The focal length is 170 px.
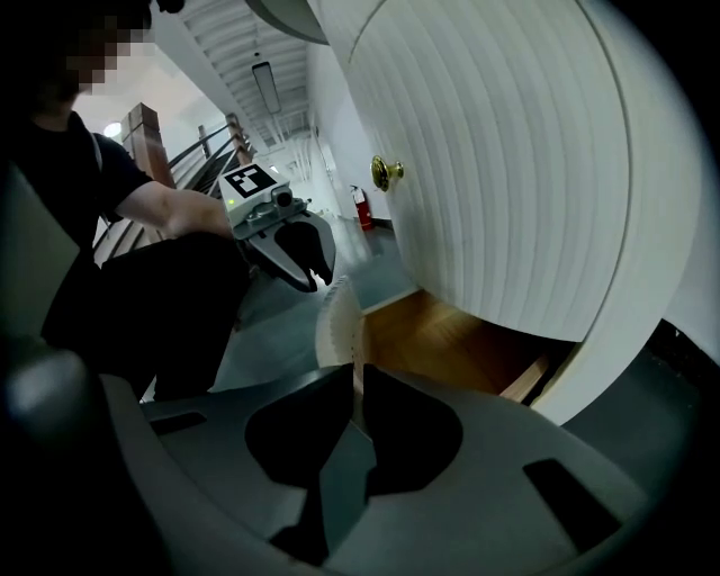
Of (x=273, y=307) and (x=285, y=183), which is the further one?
(x=273, y=307)

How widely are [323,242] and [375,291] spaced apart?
0.56 metres

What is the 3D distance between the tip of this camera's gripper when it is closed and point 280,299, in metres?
0.97

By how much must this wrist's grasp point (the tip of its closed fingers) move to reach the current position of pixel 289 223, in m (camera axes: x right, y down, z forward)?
(-0.088, -0.134, 0.105)

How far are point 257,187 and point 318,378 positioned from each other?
23.2cm

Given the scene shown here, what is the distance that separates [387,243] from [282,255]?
44.61 inches

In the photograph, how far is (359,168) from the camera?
1.55 m

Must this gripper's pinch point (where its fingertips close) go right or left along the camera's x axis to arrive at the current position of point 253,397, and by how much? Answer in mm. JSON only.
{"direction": "left", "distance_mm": 36}

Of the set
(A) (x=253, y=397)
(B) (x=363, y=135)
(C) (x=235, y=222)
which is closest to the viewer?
(A) (x=253, y=397)

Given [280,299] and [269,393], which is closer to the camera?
[269,393]

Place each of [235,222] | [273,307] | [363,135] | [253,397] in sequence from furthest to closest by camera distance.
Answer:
[363,135] → [273,307] → [235,222] → [253,397]

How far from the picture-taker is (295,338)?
24.37 inches

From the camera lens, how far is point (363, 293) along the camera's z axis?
0.77 m

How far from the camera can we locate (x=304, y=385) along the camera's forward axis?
0.07m

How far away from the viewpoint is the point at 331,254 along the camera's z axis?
198mm

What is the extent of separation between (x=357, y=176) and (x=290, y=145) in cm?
363.9

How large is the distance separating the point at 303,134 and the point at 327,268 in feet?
16.34

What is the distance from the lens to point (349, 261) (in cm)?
115.5

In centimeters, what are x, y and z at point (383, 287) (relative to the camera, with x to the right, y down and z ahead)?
(10.1, 1.7, 75.4)

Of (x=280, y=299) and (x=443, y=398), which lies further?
(x=280, y=299)

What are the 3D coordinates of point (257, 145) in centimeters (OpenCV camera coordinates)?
(-245.0, -327.4, 298.6)

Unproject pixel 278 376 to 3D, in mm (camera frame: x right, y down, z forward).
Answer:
(-265, 299, 477)

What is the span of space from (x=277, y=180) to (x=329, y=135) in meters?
2.71

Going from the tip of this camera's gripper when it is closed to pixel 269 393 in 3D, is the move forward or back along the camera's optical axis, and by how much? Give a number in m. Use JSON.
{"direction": "back", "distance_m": 0.048}

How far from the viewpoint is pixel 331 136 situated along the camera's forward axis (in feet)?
6.21

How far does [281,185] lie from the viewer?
0.20 metres

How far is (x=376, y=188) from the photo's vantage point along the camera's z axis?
1431 mm
